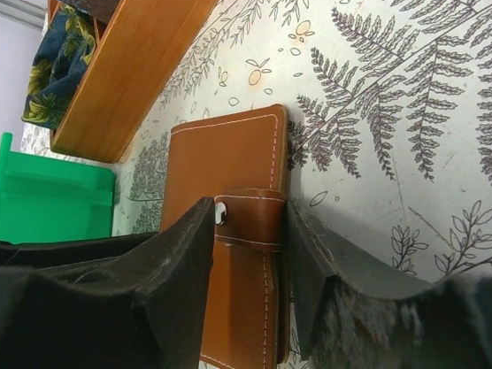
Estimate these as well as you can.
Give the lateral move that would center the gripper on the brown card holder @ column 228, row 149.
0.9 cm left
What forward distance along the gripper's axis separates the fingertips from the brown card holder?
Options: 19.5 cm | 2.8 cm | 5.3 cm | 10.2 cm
2.8 cm
